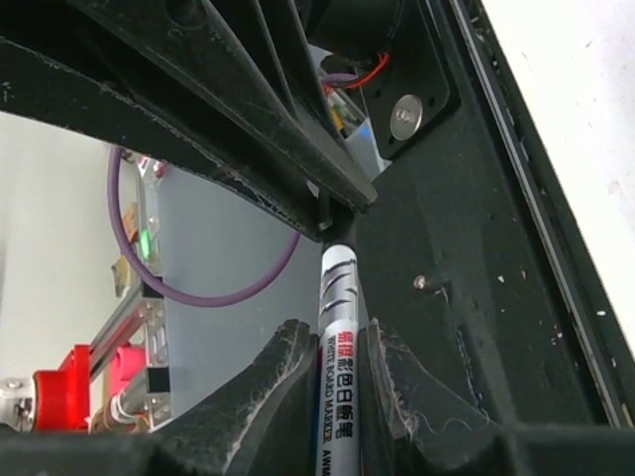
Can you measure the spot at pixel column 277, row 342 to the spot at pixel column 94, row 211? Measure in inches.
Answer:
99.9 in
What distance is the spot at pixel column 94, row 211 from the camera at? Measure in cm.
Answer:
247.9 cm
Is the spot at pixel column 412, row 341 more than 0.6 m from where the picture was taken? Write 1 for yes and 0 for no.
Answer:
0
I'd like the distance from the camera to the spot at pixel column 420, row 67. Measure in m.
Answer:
0.371 m
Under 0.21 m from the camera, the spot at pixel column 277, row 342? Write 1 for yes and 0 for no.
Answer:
1
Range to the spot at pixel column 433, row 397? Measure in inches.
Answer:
3.5 in
